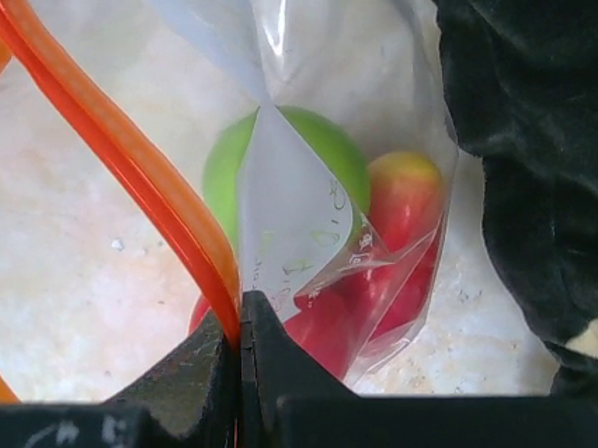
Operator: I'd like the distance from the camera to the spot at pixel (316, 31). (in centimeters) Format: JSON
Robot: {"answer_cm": 32.2}
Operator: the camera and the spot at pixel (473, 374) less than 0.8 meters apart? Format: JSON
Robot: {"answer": true}
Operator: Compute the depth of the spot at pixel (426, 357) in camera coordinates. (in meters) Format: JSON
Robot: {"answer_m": 0.354}
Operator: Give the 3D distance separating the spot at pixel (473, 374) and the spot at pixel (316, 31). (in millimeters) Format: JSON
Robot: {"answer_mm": 231}
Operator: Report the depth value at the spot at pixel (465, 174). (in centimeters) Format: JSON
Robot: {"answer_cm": 33.8}
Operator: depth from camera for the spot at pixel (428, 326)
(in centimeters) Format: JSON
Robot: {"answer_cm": 35.1}
